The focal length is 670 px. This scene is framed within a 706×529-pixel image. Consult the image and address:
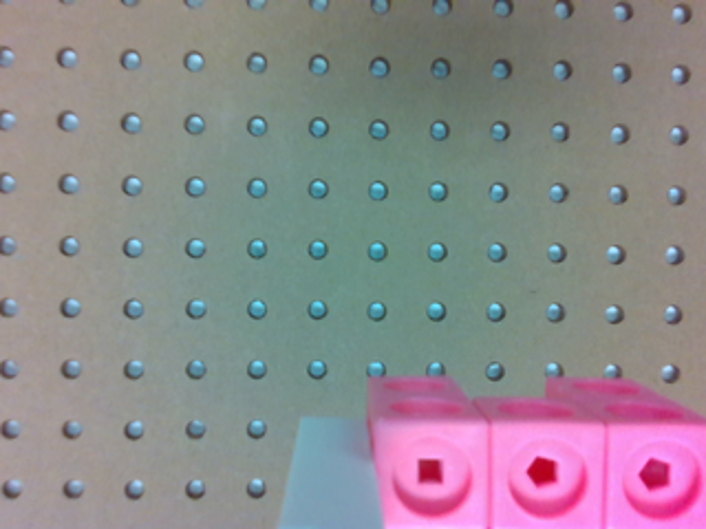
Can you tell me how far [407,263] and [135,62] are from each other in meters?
0.138

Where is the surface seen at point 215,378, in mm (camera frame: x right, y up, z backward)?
(-58, -48, -284)

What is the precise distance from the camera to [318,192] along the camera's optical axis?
284mm

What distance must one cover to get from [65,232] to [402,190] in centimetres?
14.0

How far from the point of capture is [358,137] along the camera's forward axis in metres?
0.281

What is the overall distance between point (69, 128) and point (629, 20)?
0.235 meters

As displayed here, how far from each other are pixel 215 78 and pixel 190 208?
54 millimetres

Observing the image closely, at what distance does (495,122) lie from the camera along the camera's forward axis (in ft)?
0.932

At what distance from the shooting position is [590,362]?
291 millimetres

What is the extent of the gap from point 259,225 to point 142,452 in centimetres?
10.7

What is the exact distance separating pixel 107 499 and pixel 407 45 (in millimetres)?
227

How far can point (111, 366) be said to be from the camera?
0.283 metres

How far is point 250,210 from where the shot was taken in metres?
0.281

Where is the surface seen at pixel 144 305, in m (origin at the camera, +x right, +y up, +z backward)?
(-0.087, -0.017, -0.282)

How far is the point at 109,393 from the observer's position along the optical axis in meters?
0.283

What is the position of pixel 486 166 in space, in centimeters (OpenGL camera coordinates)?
(5.5, 4.1, -28.4)

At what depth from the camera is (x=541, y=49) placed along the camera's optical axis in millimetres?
284

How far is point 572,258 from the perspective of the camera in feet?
0.946
